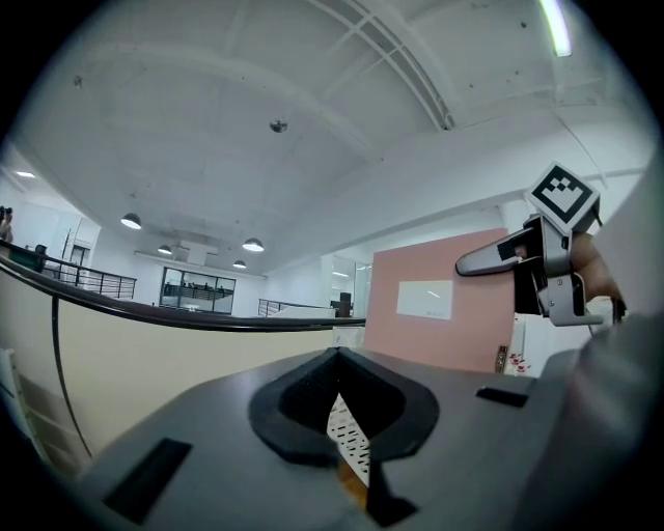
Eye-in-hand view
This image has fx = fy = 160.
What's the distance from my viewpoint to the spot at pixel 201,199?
around 333.8 cm
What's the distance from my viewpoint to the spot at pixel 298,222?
around 439.1 cm
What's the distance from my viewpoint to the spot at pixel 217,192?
around 317.9 cm
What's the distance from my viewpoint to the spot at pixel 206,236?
around 511.3 cm
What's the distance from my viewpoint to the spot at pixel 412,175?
around 186.6 cm
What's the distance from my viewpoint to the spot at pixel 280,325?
around 51.3 cm
